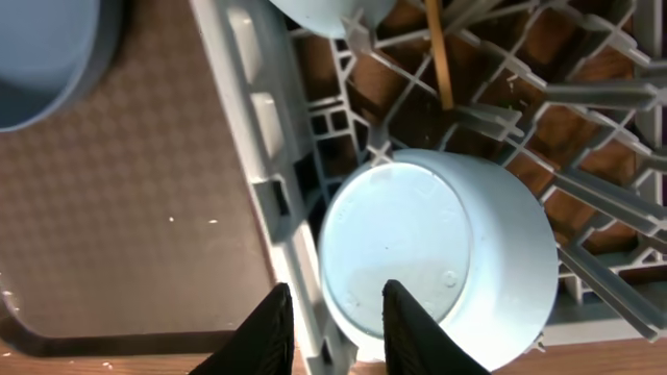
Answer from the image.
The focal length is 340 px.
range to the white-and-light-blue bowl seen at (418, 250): 0.14 meters
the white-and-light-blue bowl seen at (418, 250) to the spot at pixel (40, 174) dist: 0.31 meters
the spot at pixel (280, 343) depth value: 0.08 meters
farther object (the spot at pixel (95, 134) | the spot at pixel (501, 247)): The spot at pixel (95, 134)
